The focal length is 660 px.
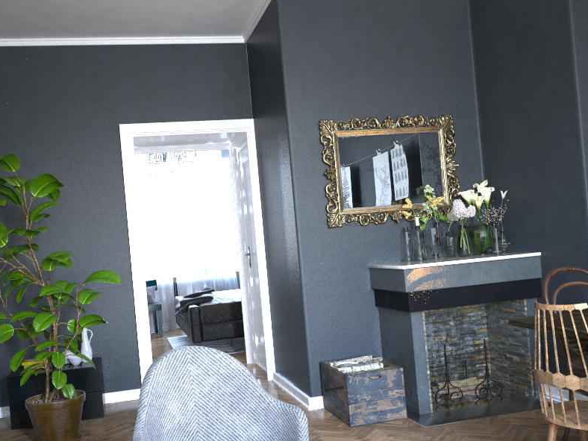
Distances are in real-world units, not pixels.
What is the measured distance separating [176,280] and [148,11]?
5792mm

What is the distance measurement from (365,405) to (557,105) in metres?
2.22

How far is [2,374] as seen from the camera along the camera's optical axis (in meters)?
5.16

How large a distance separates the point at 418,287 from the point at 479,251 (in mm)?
758

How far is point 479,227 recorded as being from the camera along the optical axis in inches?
185

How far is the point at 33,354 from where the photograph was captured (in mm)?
5225

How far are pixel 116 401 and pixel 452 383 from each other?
2.69m

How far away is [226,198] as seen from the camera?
1074cm

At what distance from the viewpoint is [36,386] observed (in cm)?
473

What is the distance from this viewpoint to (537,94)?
4.38m

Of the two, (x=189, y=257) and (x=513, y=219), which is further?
(x=189, y=257)

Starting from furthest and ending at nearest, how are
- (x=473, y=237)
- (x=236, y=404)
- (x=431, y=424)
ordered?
1. (x=473, y=237)
2. (x=431, y=424)
3. (x=236, y=404)

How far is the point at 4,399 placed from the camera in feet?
16.9

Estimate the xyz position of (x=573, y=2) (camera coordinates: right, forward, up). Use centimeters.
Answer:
(167, 404, 130)

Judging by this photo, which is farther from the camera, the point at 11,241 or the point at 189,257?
the point at 189,257

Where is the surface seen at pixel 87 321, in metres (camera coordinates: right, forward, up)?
(-1.34, 4.25, -0.66)

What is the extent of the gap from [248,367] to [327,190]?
2455 millimetres

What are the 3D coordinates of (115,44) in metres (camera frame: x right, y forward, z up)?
(-1.49, 5.52, 1.46)

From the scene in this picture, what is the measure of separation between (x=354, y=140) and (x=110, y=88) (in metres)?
2.14

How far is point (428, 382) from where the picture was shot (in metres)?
4.28

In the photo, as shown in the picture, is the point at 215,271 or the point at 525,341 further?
the point at 215,271

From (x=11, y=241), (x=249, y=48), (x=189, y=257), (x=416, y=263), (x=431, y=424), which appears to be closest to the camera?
(x=431, y=424)

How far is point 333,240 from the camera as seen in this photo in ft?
15.5
